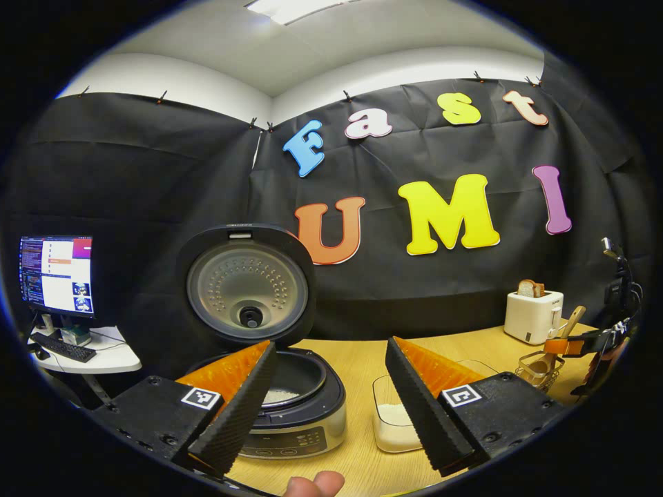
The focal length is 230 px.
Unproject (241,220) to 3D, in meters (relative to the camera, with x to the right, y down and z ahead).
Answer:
(-0.429, -0.151, 0.972)

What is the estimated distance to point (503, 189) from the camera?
53.7 centimetres

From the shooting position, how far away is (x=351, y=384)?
41.1 cm

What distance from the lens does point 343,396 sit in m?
0.187

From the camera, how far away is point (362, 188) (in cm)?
78.3

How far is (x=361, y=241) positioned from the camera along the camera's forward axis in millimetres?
755

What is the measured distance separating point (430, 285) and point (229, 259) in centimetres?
58.7

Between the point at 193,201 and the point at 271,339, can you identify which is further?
the point at 193,201

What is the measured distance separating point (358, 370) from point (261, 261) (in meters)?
0.418

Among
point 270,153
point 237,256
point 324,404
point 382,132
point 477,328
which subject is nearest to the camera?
point 324,404

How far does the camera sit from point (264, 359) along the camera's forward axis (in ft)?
0.373

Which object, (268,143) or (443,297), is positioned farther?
(268,143)

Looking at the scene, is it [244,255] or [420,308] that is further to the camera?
[420,308]

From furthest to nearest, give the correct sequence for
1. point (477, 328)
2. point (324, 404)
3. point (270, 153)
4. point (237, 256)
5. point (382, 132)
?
point (270, 153) > point (382, 132) > point (477, 328) > point (237, 256) > point (324, 404)

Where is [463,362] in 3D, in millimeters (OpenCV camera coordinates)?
(342, 336, 418)

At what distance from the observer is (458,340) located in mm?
560

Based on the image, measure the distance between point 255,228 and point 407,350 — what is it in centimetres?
23.3

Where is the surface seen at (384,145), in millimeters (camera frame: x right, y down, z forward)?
(205, -460, 753)

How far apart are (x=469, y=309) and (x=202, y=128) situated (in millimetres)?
1459

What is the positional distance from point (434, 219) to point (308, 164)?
1.977 ft

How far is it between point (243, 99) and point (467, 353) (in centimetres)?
230.8

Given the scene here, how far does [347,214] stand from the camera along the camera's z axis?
2.607 feet

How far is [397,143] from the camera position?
726 millimetres
